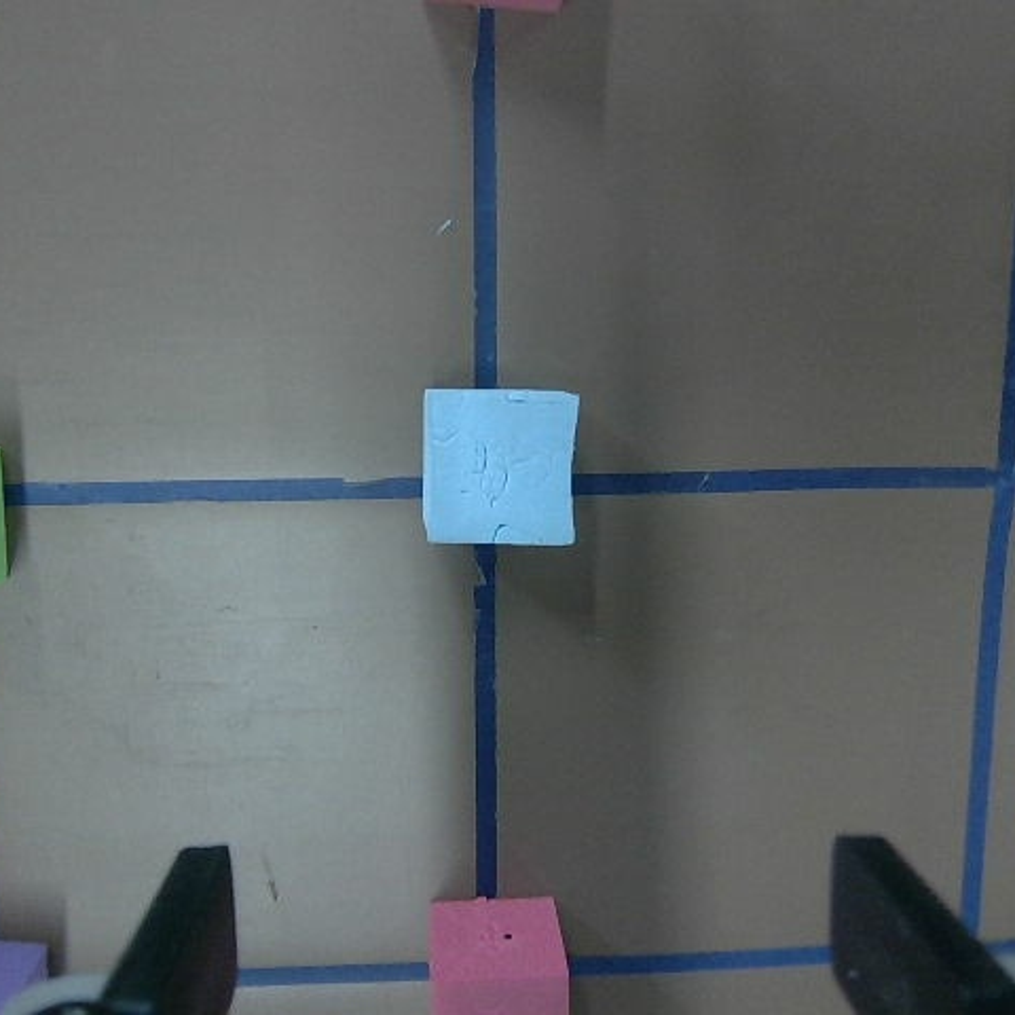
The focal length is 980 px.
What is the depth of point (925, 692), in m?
0.466
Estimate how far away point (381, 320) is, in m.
0.430
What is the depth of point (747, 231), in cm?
43.0
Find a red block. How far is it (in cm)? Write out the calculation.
Location: (497, 952)
Opposite edges: (432, 956), (565, 956)
Size in the image = 565 − 432 = 133 px
Actual size ≈ 5.9 cm
Distance from the camera = focal length × actual size ÷ size in the image = 980 × 5.9 ÷ 133 = 43.5 cm
